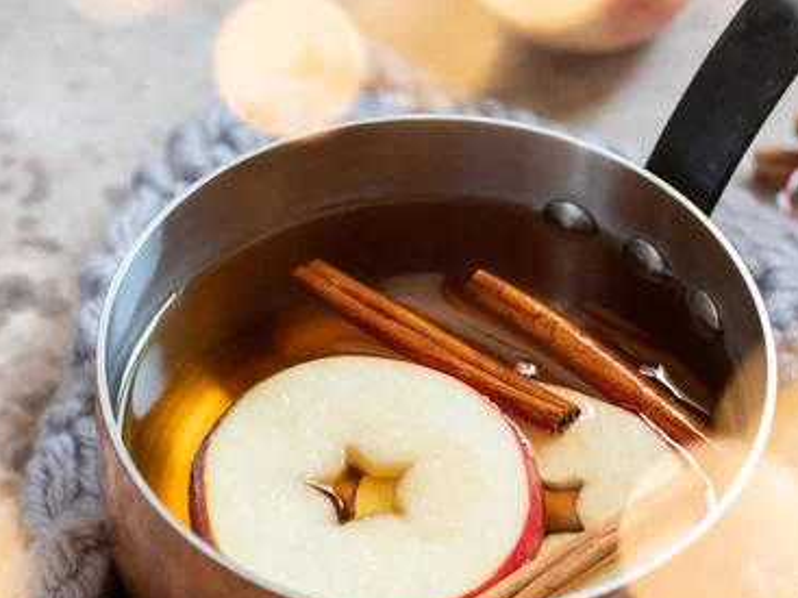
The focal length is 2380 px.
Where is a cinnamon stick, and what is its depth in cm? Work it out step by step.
Position in the image: (438, 349)
Edges: (296, 268), (570, 422)
Span in the image = √((570 − 296)² + (422 − 268)²) = 314 px
Actual span ≈ 7.2 cm
Depth = focal length × actual span ÷ span in the image = 2380 × 7.2 ÷ 314 = 54.6 cm
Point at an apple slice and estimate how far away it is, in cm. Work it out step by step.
Position in the image: (368, 440)
Edges: (194, 462), (538, 509)
Span in the image = √((538 − 194)² + (509 − 462)²) = 347 px
Actual span ≈ 7.4 cm
Depth = focal length × actual span ÷ span in the image = 2380 × 7.4 ÷ 347 = 50.8 cm
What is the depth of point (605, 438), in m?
0.529
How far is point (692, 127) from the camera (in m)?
0.523
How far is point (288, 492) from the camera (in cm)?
50.4
